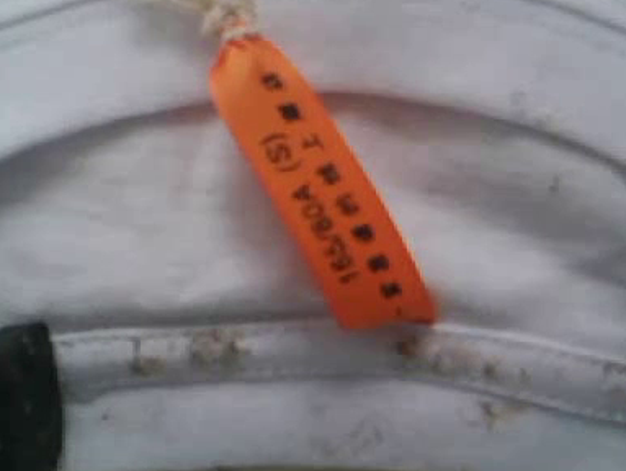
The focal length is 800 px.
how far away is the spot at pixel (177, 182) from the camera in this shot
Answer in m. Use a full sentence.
The distance from the camera to the spot at pixel (177, 182) is 0.11m.

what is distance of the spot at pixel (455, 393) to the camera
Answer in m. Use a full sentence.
The distance between the lens and the spot at pixel (455, 393) is 0.12m.

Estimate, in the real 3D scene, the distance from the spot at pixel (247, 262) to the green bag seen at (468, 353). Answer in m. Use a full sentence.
This photo doesn't show any green bag.

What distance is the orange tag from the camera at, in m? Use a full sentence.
From the lens, the orange tag is about 0.10m away.

